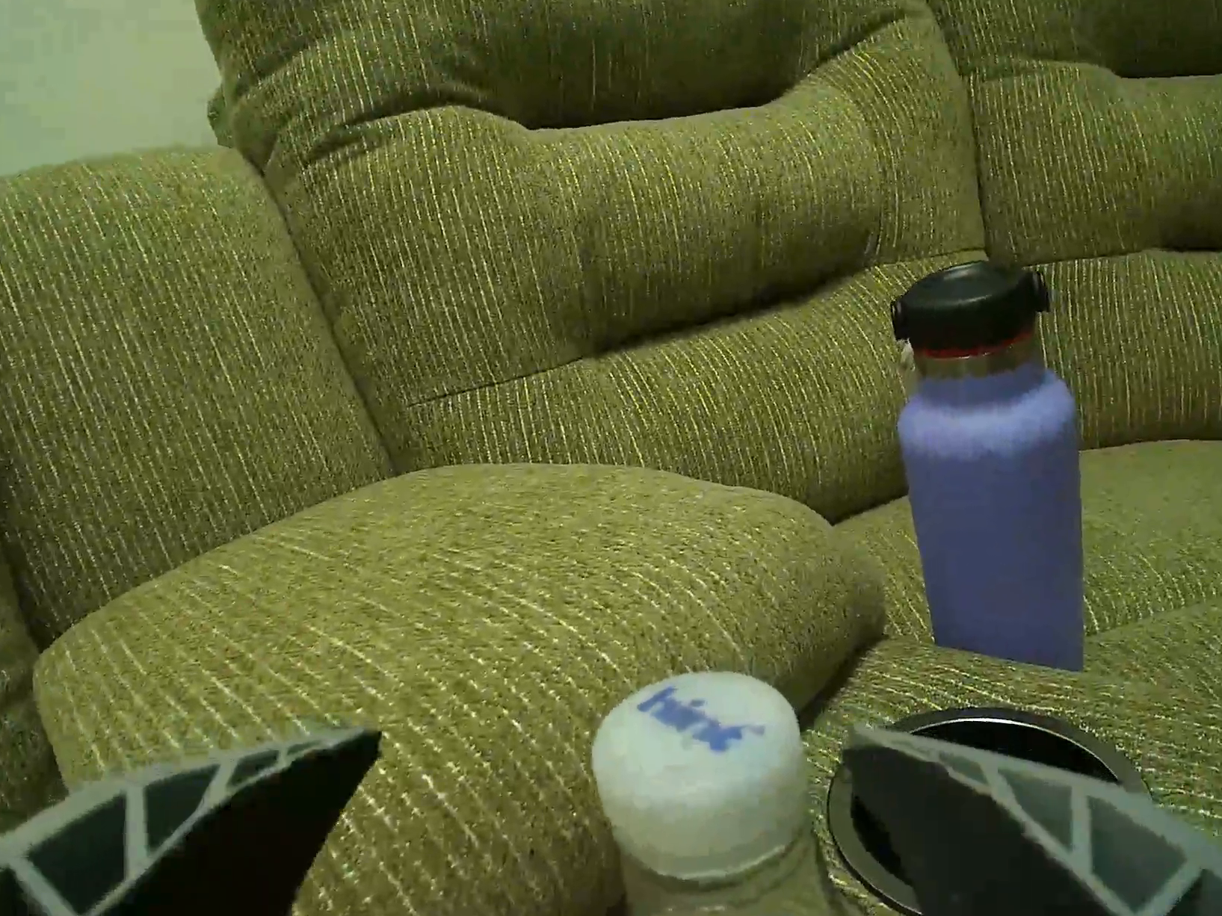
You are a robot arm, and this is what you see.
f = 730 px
For a two-finger grasp, how wide is the white cap?
32 mm
Next: the white cap or the black loop lid, which is closer to the camera?
The white cap
Let me know the length of the black loop lid.
57 mm
